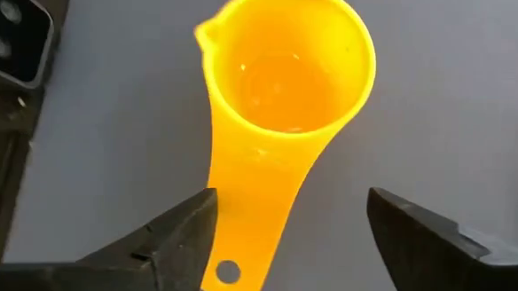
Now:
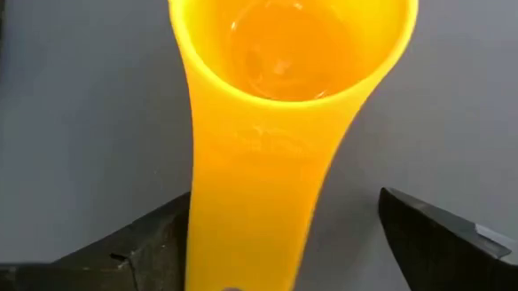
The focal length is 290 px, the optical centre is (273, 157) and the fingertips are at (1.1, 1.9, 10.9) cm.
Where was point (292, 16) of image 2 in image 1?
[291, 63]
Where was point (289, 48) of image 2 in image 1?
[286, 86]
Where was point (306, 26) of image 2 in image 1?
[301, 72]
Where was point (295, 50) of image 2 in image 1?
[291, 88]
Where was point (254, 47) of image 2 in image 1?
[258, 86]
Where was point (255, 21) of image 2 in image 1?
[261, 66]
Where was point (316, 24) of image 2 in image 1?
[308, 72]
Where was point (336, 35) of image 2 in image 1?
[322, 83]
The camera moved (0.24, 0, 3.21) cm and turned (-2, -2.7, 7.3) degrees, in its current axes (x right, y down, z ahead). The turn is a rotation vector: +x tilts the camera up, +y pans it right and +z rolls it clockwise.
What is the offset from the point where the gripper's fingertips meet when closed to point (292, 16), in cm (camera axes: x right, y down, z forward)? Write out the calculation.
Same point in image 1: (291, 63)
Lens distortion: small
With the camera's turn undone = (291, 63) rotated by (2, 2.7, -7.3) degrees = (292, 49)
Disparity in y = 49 - 16 = 33 px
Pixels from centre = 49 - 157 = -108 px
Depth = (focal length · move down - pixels from centre · move ahead) / disparity = (290 · 0 - (-108) · 3.21) / 33 = (0 - (-346.68)) / 33 = 346.68 / 33 = 10.5 cm
Right of the camera = (x - centre x) · depth / focal length = (292 - 273) · 10.5 / 290 = 0.7 cm
Down from the camera = (y - centre y) · depth / focal length = (16 - 157) · 10.5 / 290 = -5.1 cm
Offset = (right, down, depth) - fingertips = (0.7, -5.1, 10.5) - (1.1, 1.9, 10.9) = (-0.4, -7.0, -0.4) cm
Would closing now pinch that exact spot? no
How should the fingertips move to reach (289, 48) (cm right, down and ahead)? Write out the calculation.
Same point in image 1: (286, 86)
Lens distortion: small
With the camera's turn undone = (286, 86) rotated by (2, 2.7, -7.3) degrees = (290, 73)
Disparity in y = 73 - 48 = 25 px
Pixels from centre = 73 - 157 = -84 px
Depth = (focal length · move down - pixels from centre · move ahead) / disparity = (290 · 0 - (-84) · 3.21) / 25 = (0 - (-269.64)) / 25 = 269.64 / 25 = 10.8 cm
Right of the camera = (x - centre x) · depth / focal length = (289 - 273) · 10.8 / 290 = 0.6 cm
Down from the camera = (y - centre y) · depth / focal length = (48 - 157) · 10.8 / 290 = -4.1 cm
Offset = (right, down, depth) - fingertips = (0.6, -4.1, 10.8) - (1.1, 1.9, 10.9) = (-0.5, -6.0, -0.1) cm
Would closing now pinch that exact spot? no
